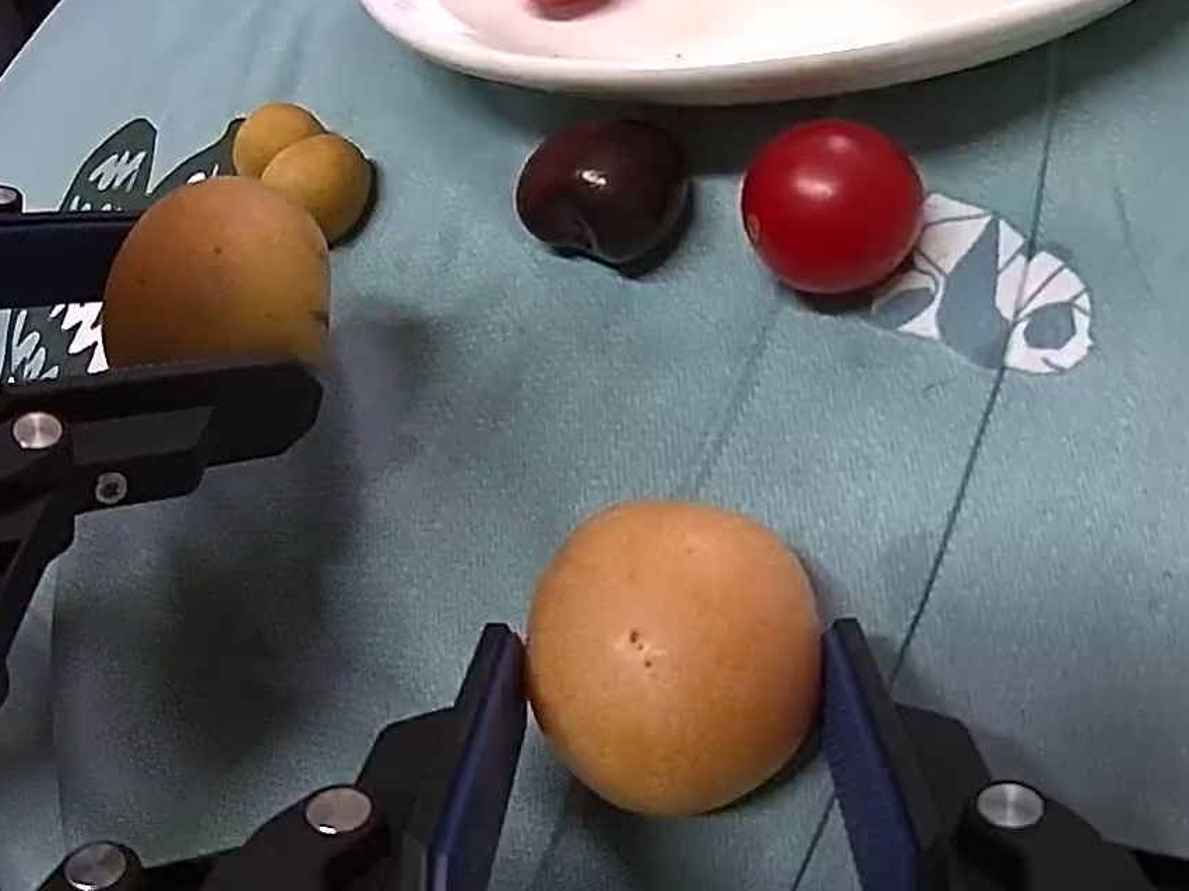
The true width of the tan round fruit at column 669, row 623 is 1.5 inches.
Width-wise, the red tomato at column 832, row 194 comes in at 1.2 inches.
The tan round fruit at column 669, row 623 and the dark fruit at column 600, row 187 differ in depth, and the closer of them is the tan round fruit.
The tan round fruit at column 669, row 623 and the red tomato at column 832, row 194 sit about 2.9 inches from each other.
